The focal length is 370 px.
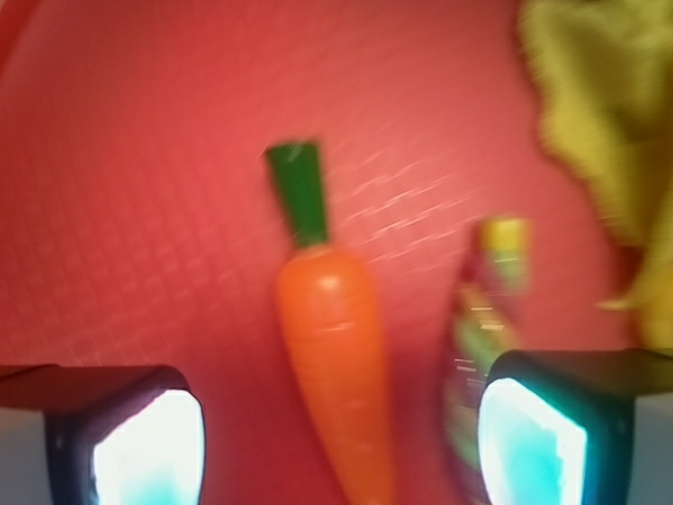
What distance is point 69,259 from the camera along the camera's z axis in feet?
0.412

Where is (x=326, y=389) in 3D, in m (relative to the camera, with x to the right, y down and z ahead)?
(-0.003, 0.038, 0.102)

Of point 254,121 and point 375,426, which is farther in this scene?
point 254,121

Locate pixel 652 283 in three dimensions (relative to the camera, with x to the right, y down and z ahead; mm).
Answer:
(108, 10, 121)

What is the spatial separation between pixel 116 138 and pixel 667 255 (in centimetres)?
19.5

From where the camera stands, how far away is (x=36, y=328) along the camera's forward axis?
12.4 centimetres

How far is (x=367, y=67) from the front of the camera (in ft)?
0.434

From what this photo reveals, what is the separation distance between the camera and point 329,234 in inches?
4.52

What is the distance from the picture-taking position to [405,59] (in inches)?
5.24

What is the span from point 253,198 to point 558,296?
113 millimetres

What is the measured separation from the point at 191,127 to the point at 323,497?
0.138 meters

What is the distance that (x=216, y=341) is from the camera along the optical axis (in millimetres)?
126

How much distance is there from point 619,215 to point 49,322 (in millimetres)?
208

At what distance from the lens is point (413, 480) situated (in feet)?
0.411

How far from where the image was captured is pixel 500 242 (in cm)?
11.9

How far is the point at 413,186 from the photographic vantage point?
13.1 cm

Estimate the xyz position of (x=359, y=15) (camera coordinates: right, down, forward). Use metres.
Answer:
(0.009, -0.087, 0.133)

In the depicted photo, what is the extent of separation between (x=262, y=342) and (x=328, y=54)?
0.343ft

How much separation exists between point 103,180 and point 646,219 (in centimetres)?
18.8

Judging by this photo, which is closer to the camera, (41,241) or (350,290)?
(350,290)

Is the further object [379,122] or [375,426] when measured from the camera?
[379,122]
